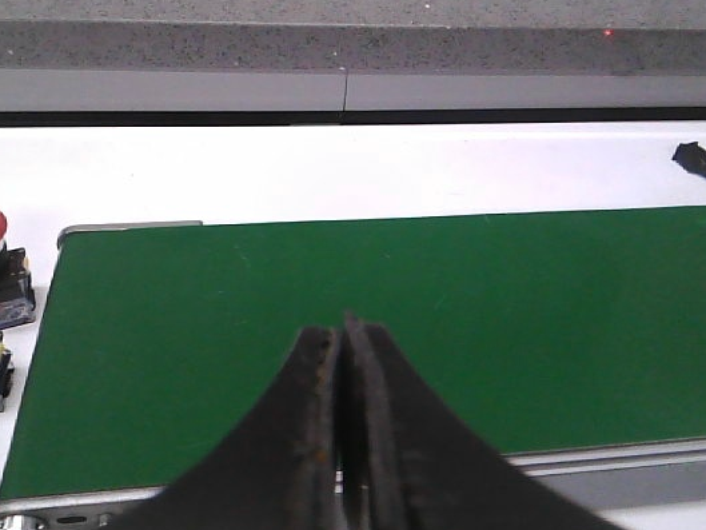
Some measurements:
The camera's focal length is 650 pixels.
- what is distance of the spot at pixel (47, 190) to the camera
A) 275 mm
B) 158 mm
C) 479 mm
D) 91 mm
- C
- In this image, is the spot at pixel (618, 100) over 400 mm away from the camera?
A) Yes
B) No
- A
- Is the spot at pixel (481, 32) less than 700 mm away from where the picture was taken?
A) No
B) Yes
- B
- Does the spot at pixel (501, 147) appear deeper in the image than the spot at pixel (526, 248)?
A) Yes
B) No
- A
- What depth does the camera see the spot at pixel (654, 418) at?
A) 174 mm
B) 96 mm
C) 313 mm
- C
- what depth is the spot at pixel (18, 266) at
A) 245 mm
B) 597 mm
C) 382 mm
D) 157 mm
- C
